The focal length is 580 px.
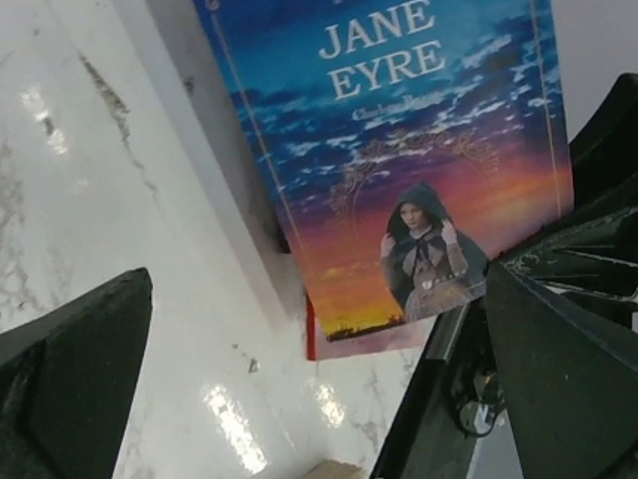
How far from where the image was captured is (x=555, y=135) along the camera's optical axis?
262mm

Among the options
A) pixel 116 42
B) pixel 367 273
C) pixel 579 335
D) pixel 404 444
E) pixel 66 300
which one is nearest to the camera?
pixel 579 335

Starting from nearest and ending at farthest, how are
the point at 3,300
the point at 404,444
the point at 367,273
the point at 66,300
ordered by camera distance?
the point at 3,300 → the point at 66,300 → the point at 367,273 → the point at 404,444

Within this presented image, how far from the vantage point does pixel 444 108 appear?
0.830 ft

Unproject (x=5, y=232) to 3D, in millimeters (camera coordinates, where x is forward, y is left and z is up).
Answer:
(211, 114, 3)

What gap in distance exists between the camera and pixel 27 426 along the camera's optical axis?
88mm

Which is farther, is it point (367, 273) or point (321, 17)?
point (367, 273)

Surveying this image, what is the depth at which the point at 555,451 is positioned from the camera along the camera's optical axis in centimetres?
10.7

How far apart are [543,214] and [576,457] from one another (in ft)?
0.678

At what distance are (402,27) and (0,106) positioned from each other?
15.7 cm

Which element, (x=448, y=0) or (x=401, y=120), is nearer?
(x=448, y=0)

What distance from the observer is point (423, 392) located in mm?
512

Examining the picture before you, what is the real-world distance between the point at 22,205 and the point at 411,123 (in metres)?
0.162

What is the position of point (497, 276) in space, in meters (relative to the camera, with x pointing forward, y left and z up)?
(0.141, -0.043, -0.009)

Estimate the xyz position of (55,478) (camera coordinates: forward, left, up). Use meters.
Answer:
(0.098, 0.043, -0.039)

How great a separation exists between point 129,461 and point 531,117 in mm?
231

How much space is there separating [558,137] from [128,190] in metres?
0.196

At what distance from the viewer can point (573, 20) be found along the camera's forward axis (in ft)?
2.204

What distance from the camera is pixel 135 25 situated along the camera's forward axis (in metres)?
0.264

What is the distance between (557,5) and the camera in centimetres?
66.9

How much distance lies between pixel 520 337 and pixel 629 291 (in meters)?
0.224

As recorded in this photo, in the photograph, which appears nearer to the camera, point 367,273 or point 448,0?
point 448,0

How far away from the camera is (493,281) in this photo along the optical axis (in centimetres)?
14.5
